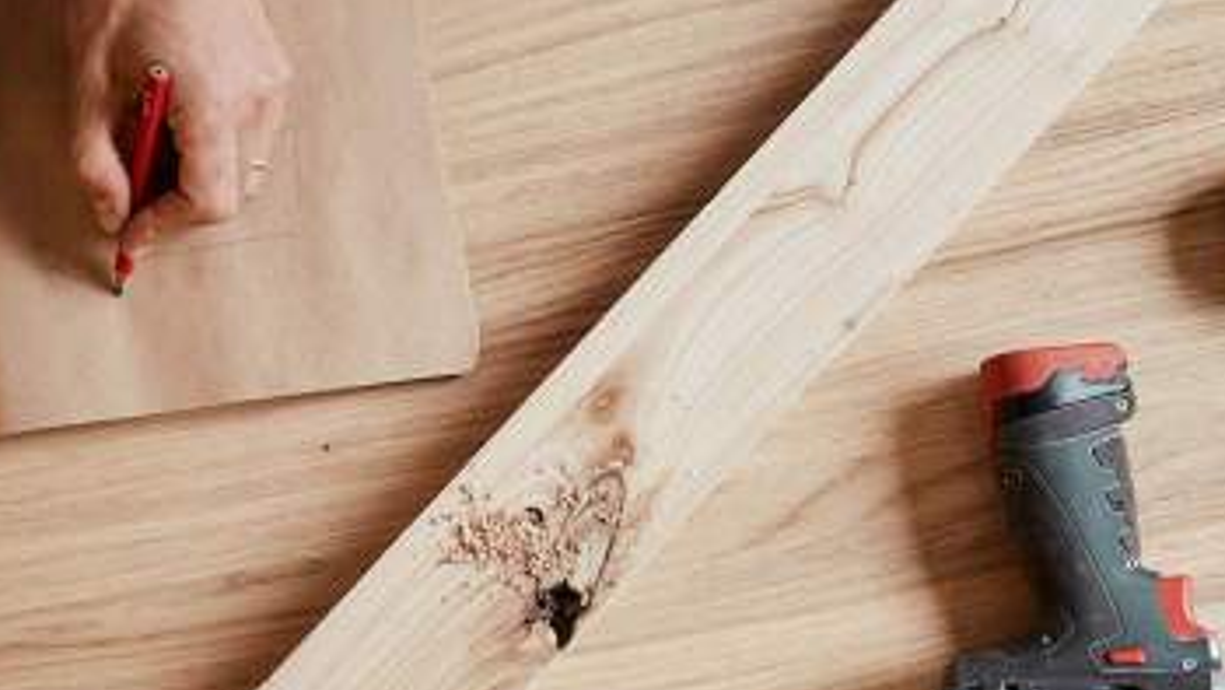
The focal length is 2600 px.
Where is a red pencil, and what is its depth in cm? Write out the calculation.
Pixel: (141, 159)
Edges: (120, 295), (162, 68)
Apparent size = √((162 − 120)² + (295 − 68)²) = 231 px
Actual size ≈ 8.6 cm
Depth = focal length × actual size ÷ apparent size = 2600 × 8.6 ÷ 231 = 96.8 cm
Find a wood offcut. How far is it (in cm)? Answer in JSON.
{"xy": [747, 295], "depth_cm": 100.4}
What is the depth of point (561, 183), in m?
1.037
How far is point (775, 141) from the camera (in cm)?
101.2
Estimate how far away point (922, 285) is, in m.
1.033
